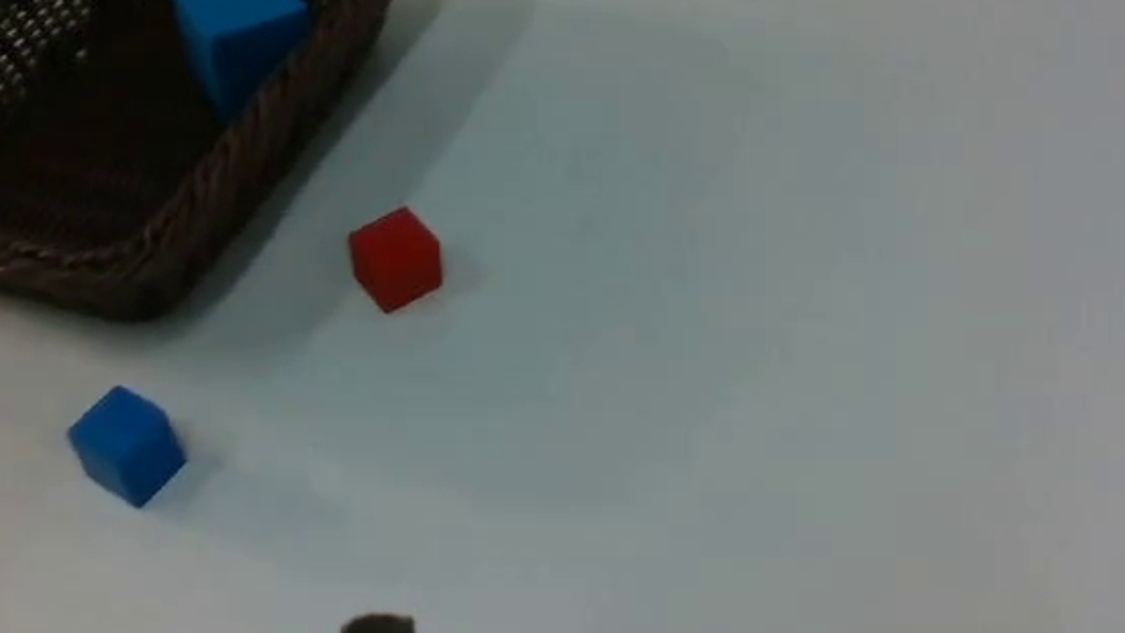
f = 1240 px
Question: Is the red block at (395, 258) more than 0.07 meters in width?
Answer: no

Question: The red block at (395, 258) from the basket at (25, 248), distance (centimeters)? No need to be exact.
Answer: 14 centimeters

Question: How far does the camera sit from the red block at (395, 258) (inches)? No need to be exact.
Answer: 20 inches

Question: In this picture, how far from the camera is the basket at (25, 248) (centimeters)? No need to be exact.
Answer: 48 centimeters

